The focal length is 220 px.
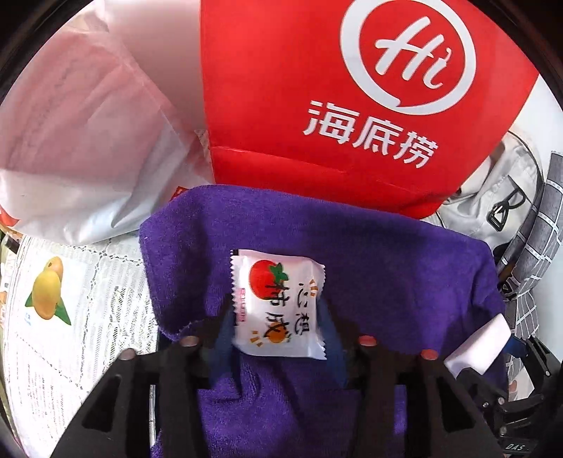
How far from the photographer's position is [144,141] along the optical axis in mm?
113

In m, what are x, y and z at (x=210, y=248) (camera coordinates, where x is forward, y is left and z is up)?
(0.145, 0.046, -0.003)

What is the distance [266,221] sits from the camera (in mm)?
150

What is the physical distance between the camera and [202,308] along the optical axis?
12.8 cm

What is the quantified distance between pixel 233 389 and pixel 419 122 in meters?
0.206

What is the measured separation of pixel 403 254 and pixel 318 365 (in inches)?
4.85

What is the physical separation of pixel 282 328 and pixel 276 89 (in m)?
0.132

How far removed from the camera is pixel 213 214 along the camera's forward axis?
5.60 inches

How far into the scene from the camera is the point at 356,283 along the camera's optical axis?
0.534 feet

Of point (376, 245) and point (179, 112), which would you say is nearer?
point (179, 112)

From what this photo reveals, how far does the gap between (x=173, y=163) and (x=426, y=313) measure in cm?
25.3

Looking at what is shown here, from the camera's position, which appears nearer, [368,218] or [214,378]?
[214,378]

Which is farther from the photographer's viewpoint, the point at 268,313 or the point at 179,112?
the point at 179,112

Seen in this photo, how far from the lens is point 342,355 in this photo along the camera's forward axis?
73 millimetres

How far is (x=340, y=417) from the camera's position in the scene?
0.376ft

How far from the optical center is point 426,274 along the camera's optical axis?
0.578 ft

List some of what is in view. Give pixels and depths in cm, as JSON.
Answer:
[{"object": "purple towel", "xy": [369, 247], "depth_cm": 17.0}, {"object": "red bag", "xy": [317, 88], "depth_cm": 9.5}, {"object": "small white snack packet", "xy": [278, 303], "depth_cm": 11.0}]

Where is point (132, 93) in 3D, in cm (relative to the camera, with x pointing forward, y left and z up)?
(8.5, 8.9, 9.2)
